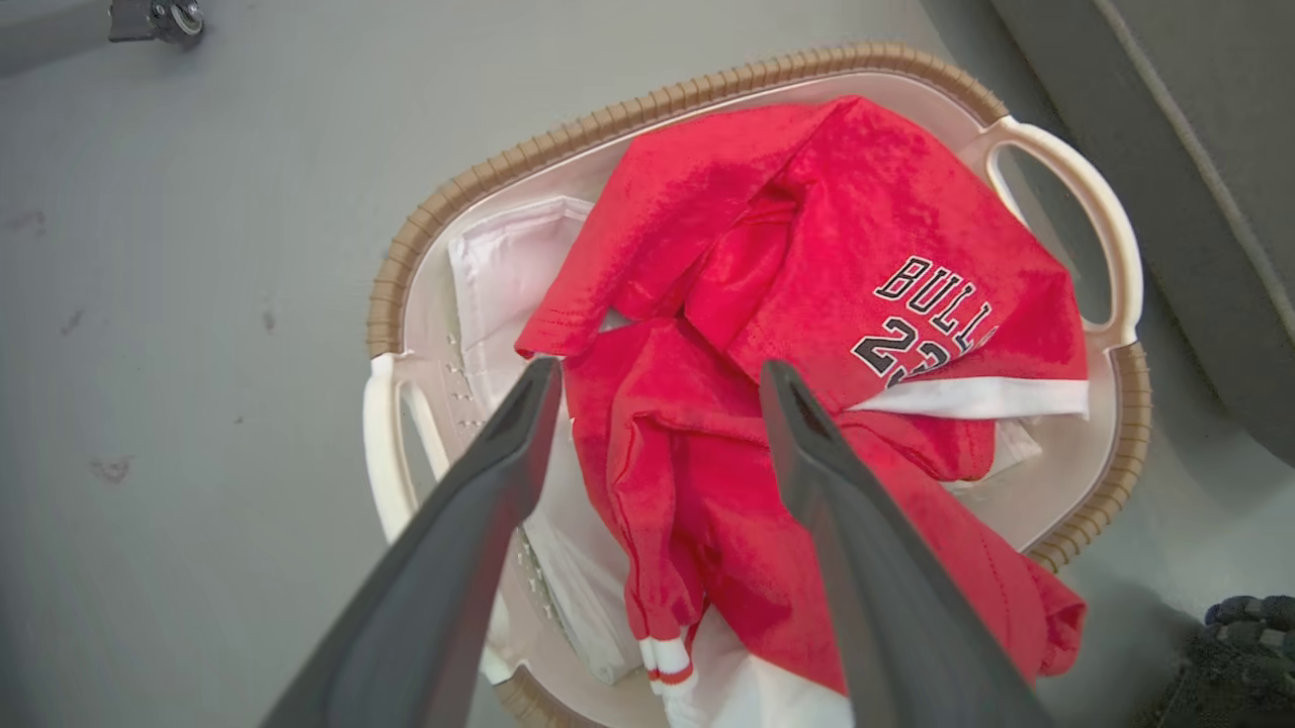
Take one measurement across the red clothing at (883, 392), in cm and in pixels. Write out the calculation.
True size ≈ 23.0 cm
Edge pixels: (571, 416), (1086, 377)
Size in the image = √((1086 − 571)² + (416 − 377)²) = 516 px
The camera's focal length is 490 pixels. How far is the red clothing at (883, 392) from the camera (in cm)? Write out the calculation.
Distance = focal length × true size ÷ size in the image = 490 × 23.0 ÷ 516 = 21.8 cm
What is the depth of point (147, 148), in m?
0.33
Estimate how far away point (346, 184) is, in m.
0.34
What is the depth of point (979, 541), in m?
0.17
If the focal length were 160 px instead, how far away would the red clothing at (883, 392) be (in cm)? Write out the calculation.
Distance = focal length × true size ÷ size in the image = 160 × 23.0 ÷ 516 = 7.1 cm
